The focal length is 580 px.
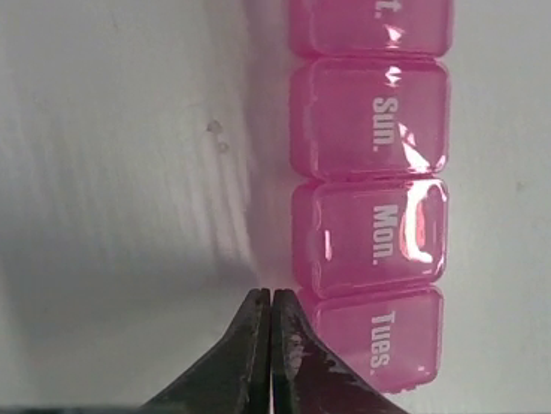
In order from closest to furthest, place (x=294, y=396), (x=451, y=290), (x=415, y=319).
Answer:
(x=294, y=396) < (x=415, y=319) < (x=451, y=290)

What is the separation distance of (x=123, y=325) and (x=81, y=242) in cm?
2.3

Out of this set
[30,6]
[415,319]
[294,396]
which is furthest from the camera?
[415,319]

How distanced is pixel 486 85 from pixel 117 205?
11.6 centimetres

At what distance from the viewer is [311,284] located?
0.454 ft

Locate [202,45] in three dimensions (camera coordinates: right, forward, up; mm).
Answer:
(-18, 143, 39)

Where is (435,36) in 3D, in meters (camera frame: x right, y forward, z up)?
(0.039, 0.142, 0.041)

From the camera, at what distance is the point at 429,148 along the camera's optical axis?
0.145 m

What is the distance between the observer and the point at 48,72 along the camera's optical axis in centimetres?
13.0

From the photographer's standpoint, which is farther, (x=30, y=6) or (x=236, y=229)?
(x=236, y=229)

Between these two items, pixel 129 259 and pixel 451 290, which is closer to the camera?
pixel 129 259

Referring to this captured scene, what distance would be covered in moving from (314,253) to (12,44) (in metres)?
0.081

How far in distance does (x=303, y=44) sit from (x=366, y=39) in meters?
0.015

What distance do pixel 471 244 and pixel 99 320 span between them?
11.6cm

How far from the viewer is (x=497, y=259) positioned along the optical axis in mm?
191

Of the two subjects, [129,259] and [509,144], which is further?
[509,144]

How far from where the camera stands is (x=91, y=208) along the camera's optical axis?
0.137 metres

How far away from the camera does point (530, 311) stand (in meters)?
0.201

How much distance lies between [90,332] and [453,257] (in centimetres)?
11.1

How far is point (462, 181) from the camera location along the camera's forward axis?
181mm

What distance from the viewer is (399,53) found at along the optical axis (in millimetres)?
140

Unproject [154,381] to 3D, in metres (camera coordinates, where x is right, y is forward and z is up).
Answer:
(-0.031, 0.149, -0.045)

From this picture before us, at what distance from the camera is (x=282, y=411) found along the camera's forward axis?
2.95 inches
